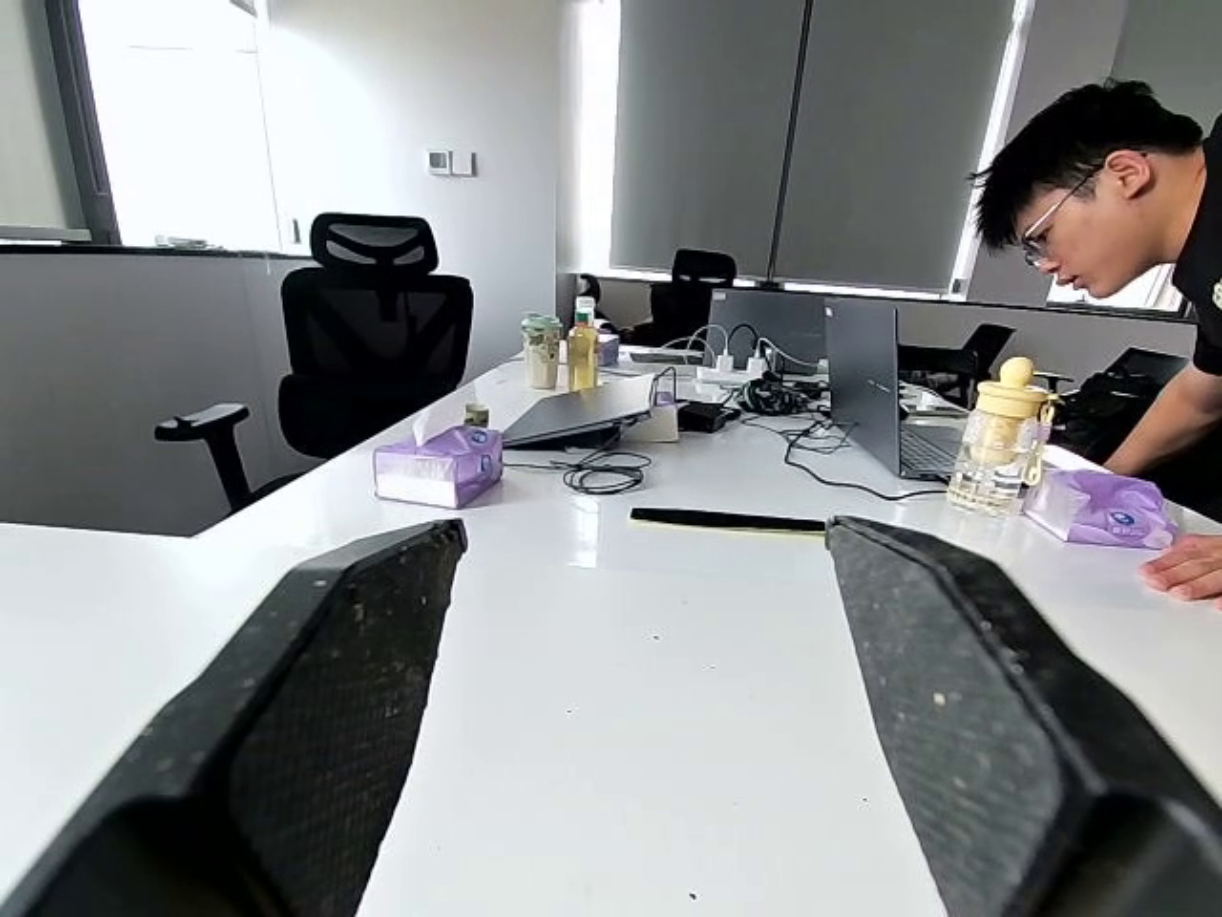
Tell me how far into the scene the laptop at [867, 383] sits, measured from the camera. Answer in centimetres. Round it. approximately 88 cm
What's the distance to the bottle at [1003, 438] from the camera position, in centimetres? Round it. approximately 68 cm
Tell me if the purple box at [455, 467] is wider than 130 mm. nope
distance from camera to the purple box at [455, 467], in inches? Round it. approximately 24 in
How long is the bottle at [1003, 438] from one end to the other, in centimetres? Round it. approximately 18 cm
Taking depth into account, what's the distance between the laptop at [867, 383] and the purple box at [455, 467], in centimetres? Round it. approximately 63 cm
